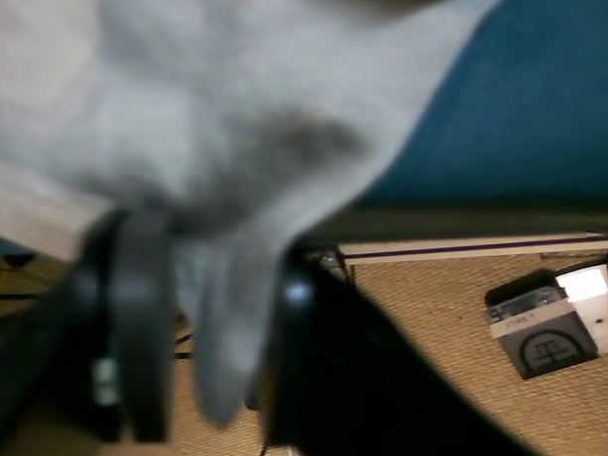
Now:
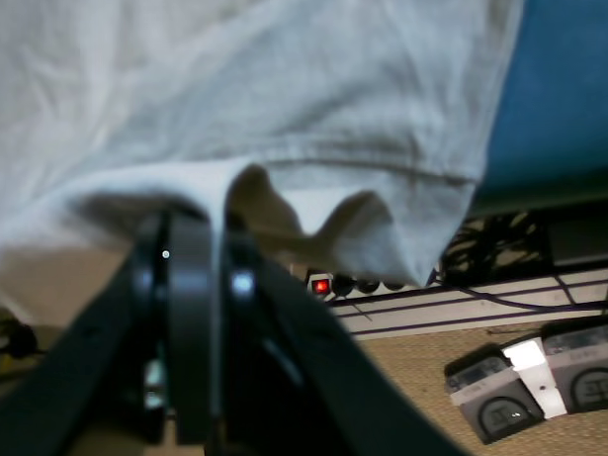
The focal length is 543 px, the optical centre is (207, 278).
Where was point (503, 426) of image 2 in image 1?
[547, 361]
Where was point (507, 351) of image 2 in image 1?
[563, 279]
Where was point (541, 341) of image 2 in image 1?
[607, 270]
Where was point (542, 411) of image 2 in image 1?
[595, 347]
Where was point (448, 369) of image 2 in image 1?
[490, 296]
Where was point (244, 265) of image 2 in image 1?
on the gripper
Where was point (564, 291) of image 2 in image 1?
out of view
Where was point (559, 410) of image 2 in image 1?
out of view
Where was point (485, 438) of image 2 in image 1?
[525, 373]
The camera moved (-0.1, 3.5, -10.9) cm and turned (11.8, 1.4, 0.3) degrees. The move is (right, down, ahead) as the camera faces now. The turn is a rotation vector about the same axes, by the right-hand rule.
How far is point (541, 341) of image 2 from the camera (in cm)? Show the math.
Match in image 1: (607, 270)
Lens distortion: small
With the camera's turn undone = (607, 270) rotated by (-11.8, -1.4, -0.3) degrees = (594, 380)
Parallax in x = 594 − 541 = 53 px
Pixels from centre = 594 − 207 = 387 px
Depth = (focal length × move right − pixels from centre × move ahead) / parallax = (543 × (-0.1) − 387 × (-10.9)) / 53 = (-54.3 − (-4218.3)) / 53 = 4164 / 53 = 78.6 cm
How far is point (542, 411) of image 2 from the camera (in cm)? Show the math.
Match in image 1: (595, 347)
Lens distortion: small
With the camera's turn undone = (595, 347) rotated by (-11.8, -1.4, -0.3) degrees = (594, 461)
Parallax in x = 594 − 542 = 52 px
Pixels from centre = 594 − 207 = 387 px
Depth = (focal length × move right − pixels from centre × move ahead) / parallax = (543 × (-0.1) − 387 × (-10.9)) / 52 = (-54.3 − (-4218.3)) / 52 = 4164 / 52 = 80.1 cm
